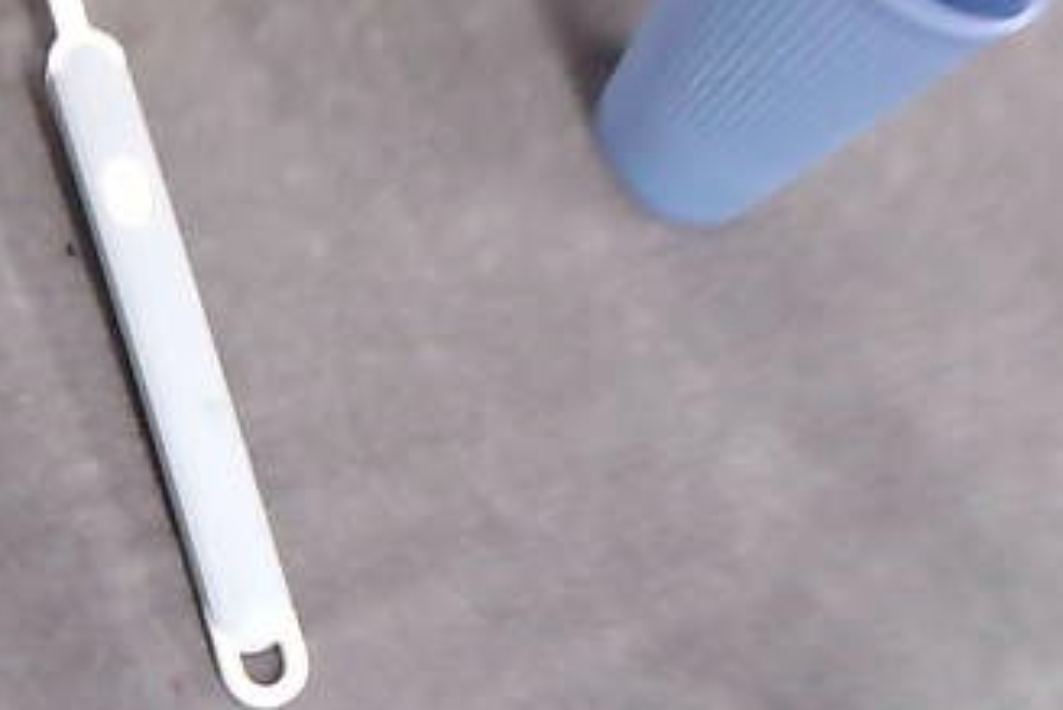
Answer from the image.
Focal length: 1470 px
<question>How wide is the brush handle near (166, 332) where the fingers would close on it?
[1] 1.9cm
[2] 5.1cm
[3] 3.1cm
[4] 8.4cm</question>
<answer>[1]</answer>
<question>Need depth of the brush handle near (166, 332) from the camera.
[1] 23.3cm
[2] 33.8cm
[3] 71.0cm
[4] 49.0cm</question>
<answer>[2]</answer>
<question>wondering how long the brush handle near (166, 332) is
[1] 29.2cm
[2] 9.9cm
[3] 17.0cm
[4] 5.8cm</question>
<answer>[3]</answer>
